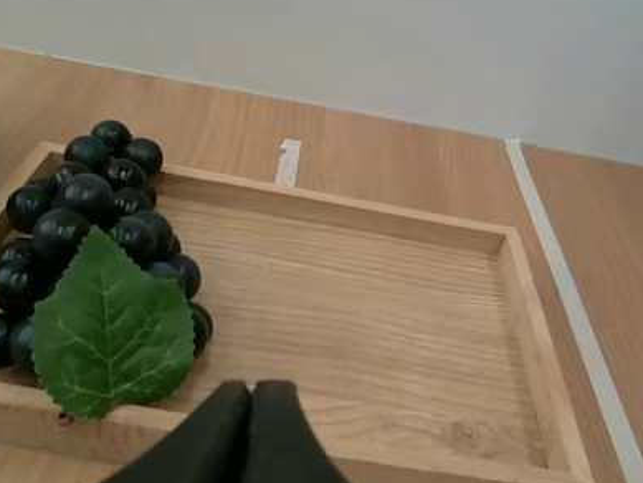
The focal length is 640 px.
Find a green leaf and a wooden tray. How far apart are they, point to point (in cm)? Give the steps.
Green leaf: at (114, 326), depth ≈ 21.5 cm
Wooden tray: at (404, 321), depth ≈ 30.1 cm
Difference across the image ≈ 10.7 cm
Depth difference = 30.1 - 21.5 = 8.6 cm
Total distance = √(difference across the image² + depth difference²) = √(10.7² + 8.6²) = 13.7 cm
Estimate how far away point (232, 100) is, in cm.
46.5
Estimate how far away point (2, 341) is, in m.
0.223
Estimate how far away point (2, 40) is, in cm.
46.3
